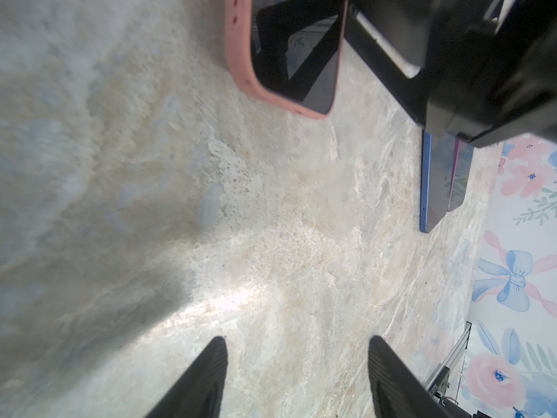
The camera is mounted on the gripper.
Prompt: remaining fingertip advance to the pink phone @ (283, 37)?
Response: 6.3 centimetres

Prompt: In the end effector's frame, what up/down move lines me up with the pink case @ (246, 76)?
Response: 9.2 centimetres up

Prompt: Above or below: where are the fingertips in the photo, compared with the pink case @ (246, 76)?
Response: below

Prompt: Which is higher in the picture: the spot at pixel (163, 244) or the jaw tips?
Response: the spot at pixel (163, 244)

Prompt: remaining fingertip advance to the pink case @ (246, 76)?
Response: 3.9 centimetres

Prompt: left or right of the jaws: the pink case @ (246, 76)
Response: left

